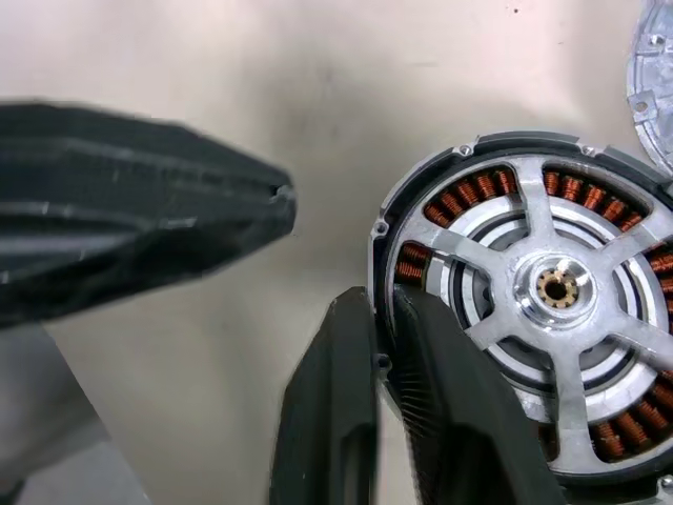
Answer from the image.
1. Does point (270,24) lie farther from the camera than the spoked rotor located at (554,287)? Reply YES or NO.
YES
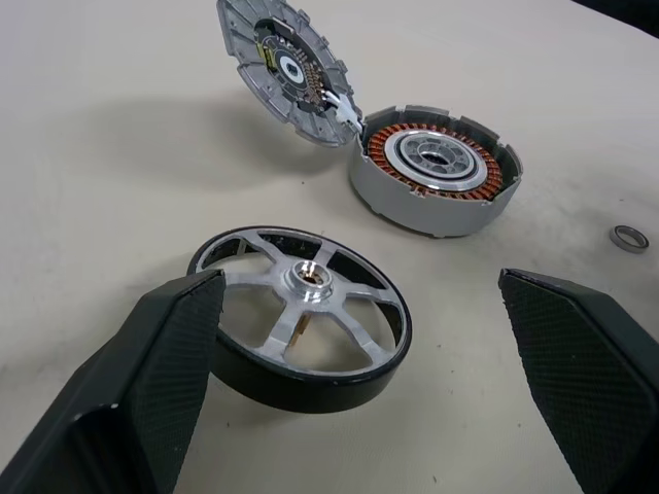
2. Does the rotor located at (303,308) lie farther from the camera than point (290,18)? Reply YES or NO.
NO
